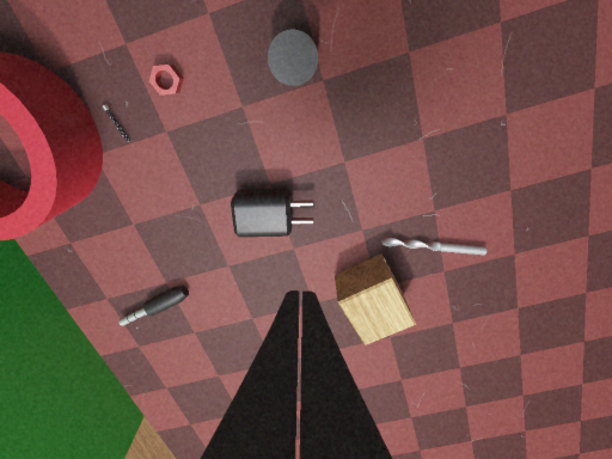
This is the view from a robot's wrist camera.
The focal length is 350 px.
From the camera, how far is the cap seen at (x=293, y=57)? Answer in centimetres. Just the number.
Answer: 18.7
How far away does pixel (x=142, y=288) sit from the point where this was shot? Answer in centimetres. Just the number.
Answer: 28.0
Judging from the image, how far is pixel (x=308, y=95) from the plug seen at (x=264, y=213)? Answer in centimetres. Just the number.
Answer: 7.9
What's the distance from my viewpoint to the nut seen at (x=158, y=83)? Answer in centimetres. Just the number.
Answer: 21.1
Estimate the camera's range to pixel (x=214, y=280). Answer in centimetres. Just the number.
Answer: 27.7
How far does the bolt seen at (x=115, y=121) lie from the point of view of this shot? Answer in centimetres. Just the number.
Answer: 22.2
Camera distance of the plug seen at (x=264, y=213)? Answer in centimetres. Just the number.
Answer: 22.6
